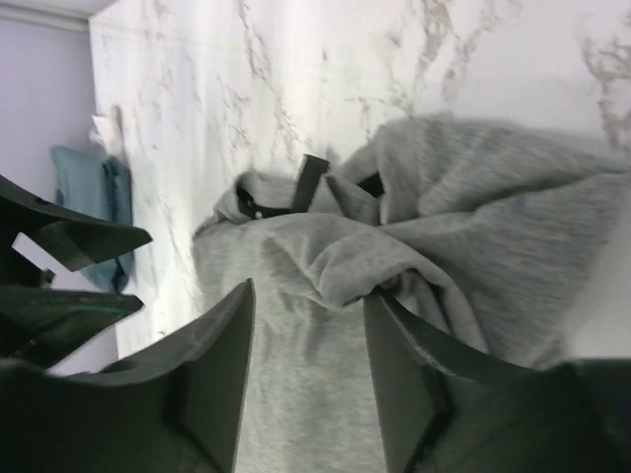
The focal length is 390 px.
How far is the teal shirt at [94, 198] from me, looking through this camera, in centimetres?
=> Approximately 54.7 centimetres
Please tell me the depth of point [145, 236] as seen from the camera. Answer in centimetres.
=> Approximately 31.5 centimetres
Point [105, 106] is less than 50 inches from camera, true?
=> Yes
